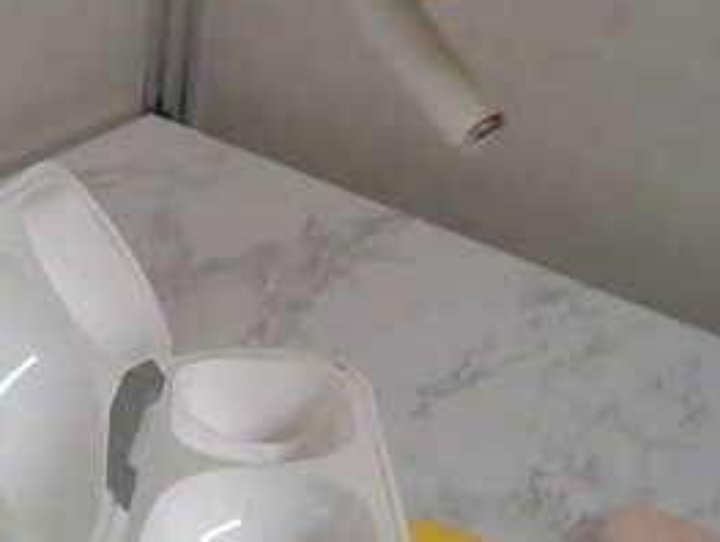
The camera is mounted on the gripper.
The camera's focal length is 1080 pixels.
Prompt: Where along the depth axis is point (532, 532), counting from the camera?
[A] 51 cm [B] 91 cm
Response: [A] 51 cm

Prompt: Where along the depth axis is point (299, 83), counting from the camera?
[A] 46 cm [B] 87 cm
Response: [B] 87 cm

Prompt: Where along the depth axis is point (636, 518), counting from the camera?
[A] 84 cm [B] 50 cm
Response: [B] 50 cm

Prompt: Where along the depth axis is point (127, 510), counting from the camera?
[A] 4 cm [B] 7 cm
Response: [B] 7 cm

Prompt: Where along the depth axis is point (631, 23), counting from the camera?
[A] 72 cm [B] 41 cm [C] 24 cm
Response: [A] 72 cm

